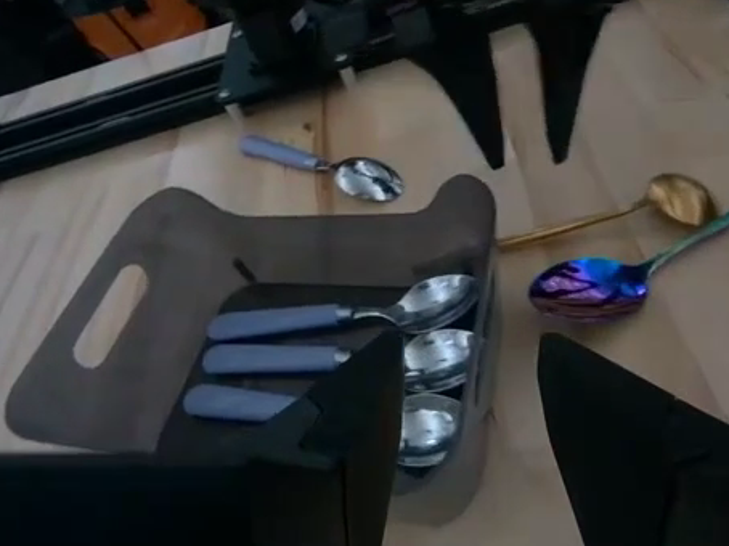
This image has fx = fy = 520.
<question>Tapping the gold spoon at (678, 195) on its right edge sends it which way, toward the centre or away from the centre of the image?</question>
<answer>Toward the centre</answer>
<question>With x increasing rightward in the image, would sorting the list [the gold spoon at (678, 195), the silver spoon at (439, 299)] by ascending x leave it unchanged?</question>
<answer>No</answer>
